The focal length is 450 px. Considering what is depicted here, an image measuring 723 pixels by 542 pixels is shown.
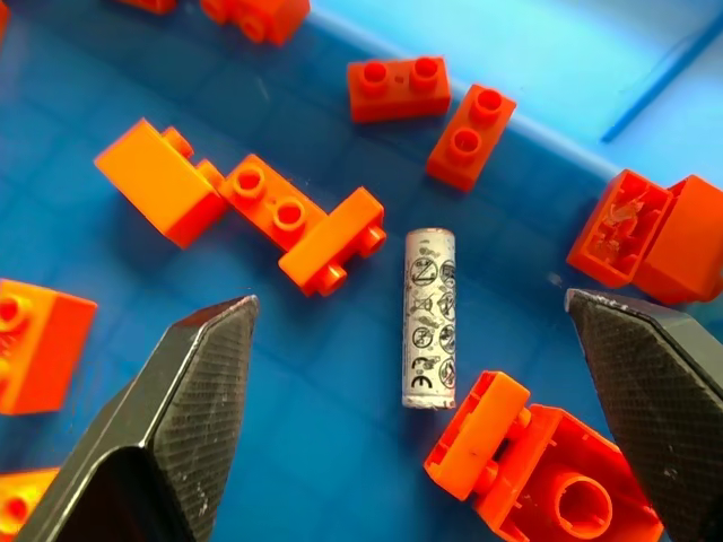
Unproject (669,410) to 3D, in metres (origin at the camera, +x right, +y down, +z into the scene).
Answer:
(0.048, 0.022, 0.068)

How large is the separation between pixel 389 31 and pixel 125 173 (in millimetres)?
108

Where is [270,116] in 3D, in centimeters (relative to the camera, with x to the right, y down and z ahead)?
(-3.1, -5.5, 16.0)

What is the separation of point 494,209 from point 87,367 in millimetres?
141

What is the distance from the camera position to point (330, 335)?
0.141 meters

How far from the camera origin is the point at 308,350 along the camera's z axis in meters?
0.140

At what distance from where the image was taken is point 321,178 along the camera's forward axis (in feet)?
0.504

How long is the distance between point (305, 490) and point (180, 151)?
11.3 cm

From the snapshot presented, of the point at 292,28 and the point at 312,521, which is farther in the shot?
the point at 292,28

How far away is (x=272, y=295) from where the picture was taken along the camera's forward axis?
0.472 ft

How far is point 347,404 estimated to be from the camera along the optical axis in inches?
5.38

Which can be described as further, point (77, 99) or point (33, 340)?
point (77, 99)

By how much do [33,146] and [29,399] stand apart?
89 millimetres

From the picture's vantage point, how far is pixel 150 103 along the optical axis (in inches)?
6.32

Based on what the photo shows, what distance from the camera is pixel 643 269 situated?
0.134 m

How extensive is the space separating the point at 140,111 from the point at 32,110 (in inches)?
1.53

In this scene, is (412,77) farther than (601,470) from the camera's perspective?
Yes

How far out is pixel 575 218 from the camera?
0.495ft

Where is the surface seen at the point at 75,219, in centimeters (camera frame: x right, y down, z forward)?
(-9.4, -1.7, 14.8)

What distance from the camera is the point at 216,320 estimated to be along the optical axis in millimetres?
80

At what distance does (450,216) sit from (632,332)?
0.081 meters
